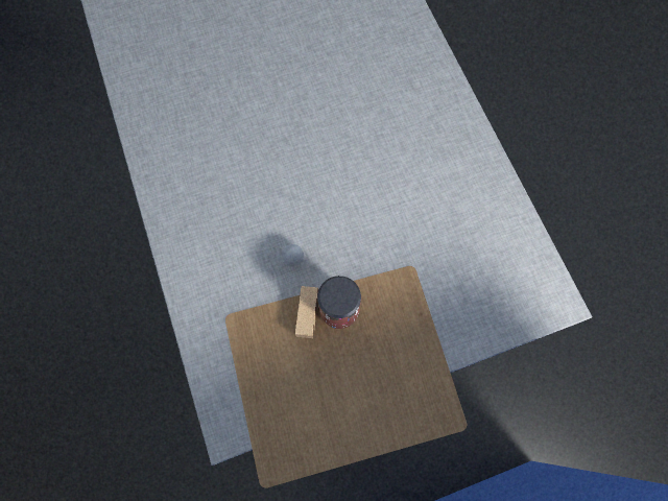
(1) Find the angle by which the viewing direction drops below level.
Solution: 72°
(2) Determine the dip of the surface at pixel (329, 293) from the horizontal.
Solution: 0°
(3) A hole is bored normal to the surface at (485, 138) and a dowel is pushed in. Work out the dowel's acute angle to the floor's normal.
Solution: 0°
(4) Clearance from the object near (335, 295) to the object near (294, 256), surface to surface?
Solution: 7.7 cm
